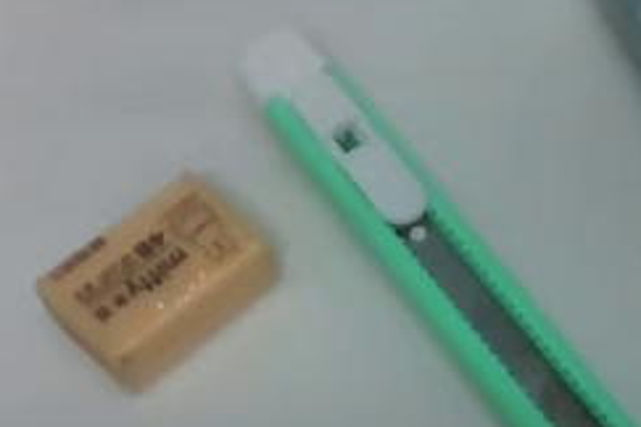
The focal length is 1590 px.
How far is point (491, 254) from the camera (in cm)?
26.4
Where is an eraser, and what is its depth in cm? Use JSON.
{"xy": [141, 296], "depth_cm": 25.4}
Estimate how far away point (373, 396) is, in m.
0.258
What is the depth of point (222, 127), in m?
0.286
